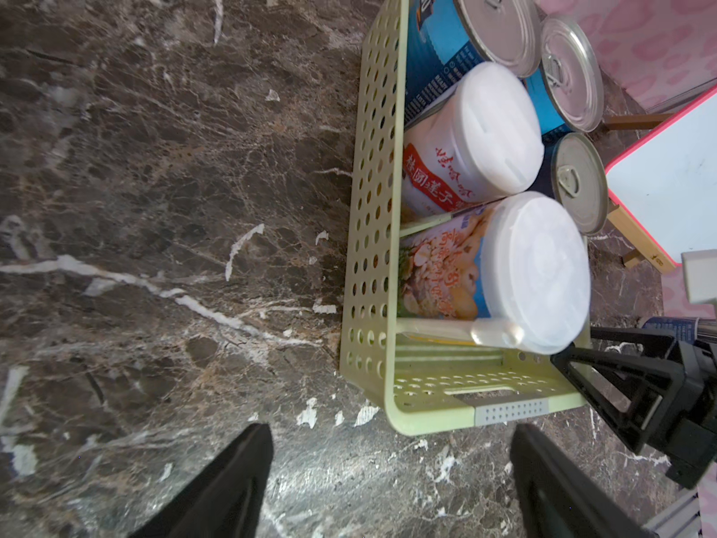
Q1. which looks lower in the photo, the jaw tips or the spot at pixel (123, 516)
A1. the spot at pixel (123, 516)

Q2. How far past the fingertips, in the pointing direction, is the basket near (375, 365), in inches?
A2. ~2.3 inches

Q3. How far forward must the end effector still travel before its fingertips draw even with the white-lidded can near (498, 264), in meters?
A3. ~0.042 meters

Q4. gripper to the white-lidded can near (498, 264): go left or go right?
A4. right

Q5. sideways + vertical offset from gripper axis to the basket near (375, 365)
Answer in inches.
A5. left: 0.3 inches and down: 1.0 inches

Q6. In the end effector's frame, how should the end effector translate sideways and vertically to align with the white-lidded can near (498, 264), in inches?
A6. right: 1.6 inches and up: 1.5 inches

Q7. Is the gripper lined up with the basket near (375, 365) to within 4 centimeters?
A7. yes

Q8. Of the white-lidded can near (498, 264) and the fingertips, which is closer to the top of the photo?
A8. the white-lidded can near (498, 264)

